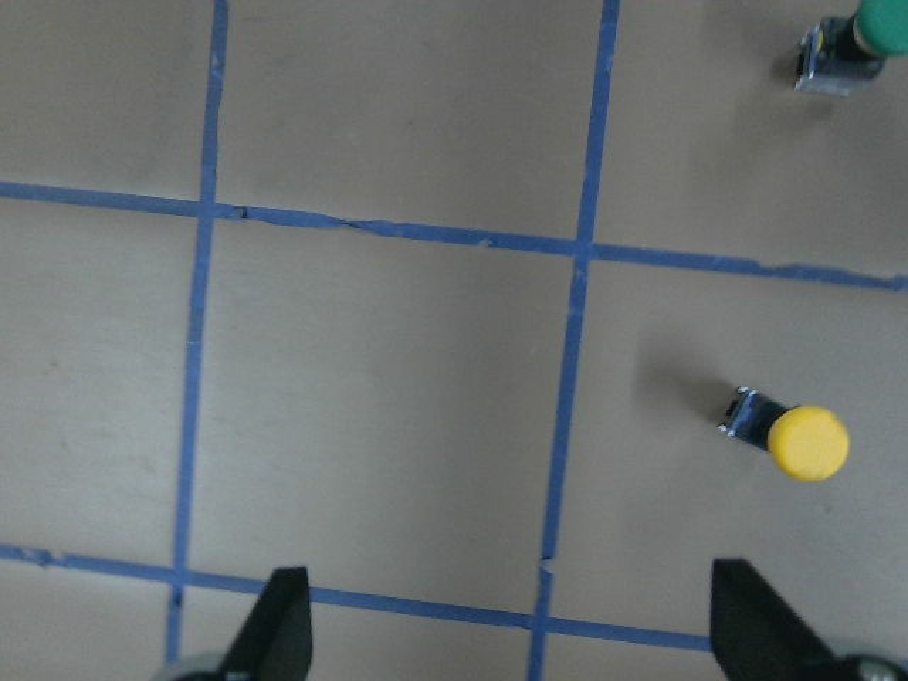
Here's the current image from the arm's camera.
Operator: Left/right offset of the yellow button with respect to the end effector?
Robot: 164mm to the right
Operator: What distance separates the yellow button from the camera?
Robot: around 330mm
